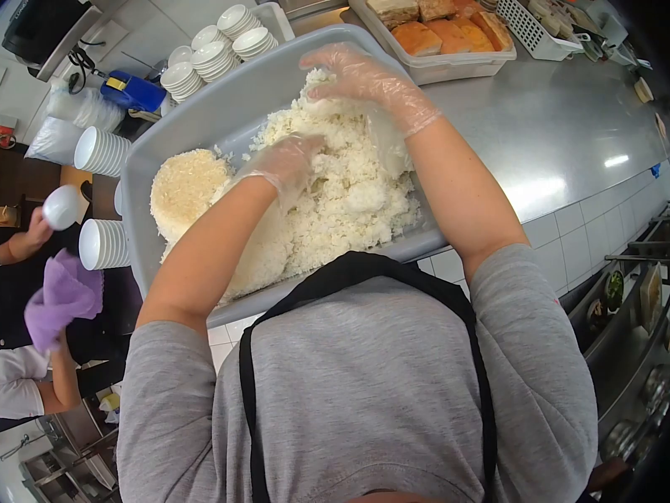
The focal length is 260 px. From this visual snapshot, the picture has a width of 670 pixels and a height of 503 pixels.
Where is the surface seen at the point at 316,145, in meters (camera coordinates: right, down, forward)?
(-0.025, -0.157, 0.361)

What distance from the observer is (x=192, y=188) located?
36.7cm

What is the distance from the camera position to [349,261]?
25.6 centimetres

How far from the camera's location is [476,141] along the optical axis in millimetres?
398

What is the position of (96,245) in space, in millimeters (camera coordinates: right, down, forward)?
(-467, -15, 343)

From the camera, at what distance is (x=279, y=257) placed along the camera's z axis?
1.243 ft

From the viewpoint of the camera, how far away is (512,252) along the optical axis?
0.632 feet

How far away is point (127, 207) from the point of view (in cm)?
34.7

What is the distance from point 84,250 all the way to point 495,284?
2.217 feet

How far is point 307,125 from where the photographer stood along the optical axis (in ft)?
1.28

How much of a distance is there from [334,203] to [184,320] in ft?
0.87

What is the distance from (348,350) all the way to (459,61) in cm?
48.0

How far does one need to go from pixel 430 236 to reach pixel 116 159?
692 mm

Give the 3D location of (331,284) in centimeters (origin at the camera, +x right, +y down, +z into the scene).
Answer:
(-0.4, 3.4, 26.0)

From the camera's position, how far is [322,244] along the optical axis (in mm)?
389

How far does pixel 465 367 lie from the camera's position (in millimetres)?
144

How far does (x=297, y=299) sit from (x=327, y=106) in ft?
0.98

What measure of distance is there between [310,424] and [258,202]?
0.758 ft
